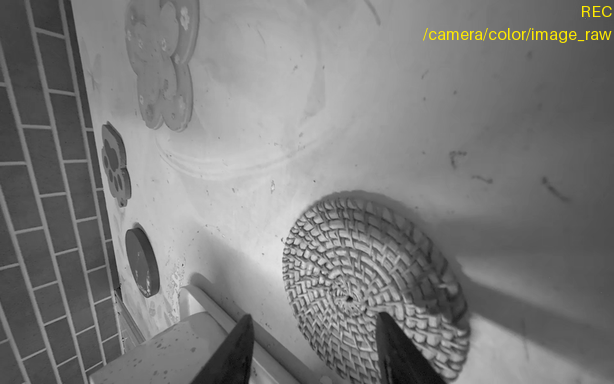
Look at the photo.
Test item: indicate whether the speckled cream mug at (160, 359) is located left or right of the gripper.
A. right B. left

B

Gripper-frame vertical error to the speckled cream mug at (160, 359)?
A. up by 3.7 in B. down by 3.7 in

B

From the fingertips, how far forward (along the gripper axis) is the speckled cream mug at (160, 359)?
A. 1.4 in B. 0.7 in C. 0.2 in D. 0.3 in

A

